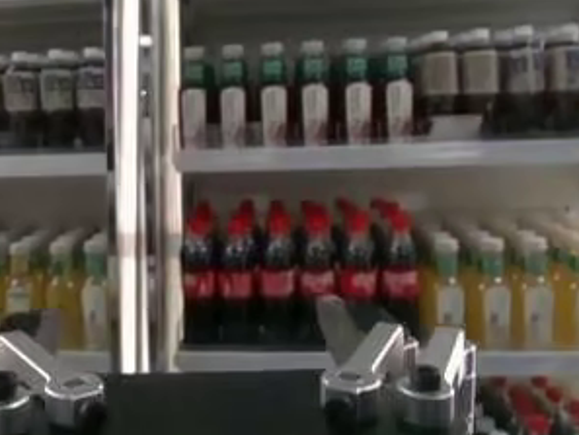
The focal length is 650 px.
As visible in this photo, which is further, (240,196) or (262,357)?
(240,196)

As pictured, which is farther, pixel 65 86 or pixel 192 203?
pixel 192 203

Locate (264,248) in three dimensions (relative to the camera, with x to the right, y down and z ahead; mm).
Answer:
(-50, 55, 1176)

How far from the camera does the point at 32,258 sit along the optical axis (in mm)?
1156

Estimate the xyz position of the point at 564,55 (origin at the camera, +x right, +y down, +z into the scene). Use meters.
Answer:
(0.459, -0.277, 1.175)

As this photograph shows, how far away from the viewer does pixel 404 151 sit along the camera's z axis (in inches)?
44.83

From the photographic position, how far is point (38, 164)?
43.98 inches

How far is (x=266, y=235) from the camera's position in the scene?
3.858 feet

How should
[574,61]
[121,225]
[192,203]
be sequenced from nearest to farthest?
1. [121,225]
2. [574,61]
3. [192,203]

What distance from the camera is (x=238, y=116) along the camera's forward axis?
1.17 m

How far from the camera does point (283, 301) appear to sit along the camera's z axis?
115.7cm

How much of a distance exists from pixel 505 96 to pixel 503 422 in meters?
0.57

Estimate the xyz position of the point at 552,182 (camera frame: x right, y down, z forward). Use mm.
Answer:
(558, -79, 1511)

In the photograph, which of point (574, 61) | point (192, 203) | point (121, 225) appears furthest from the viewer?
point (192, 203)

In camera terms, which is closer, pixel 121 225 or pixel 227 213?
pixel 121 225

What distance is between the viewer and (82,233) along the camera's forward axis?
1.25 meters

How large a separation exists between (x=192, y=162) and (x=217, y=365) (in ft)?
1.16

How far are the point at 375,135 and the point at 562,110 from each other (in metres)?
0.32

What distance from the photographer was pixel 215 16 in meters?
1.34

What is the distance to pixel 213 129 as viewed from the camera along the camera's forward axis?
118.3 centimetres

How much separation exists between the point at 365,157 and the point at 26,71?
645 millimetres

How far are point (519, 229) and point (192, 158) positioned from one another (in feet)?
2.14

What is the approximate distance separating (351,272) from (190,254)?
280mm
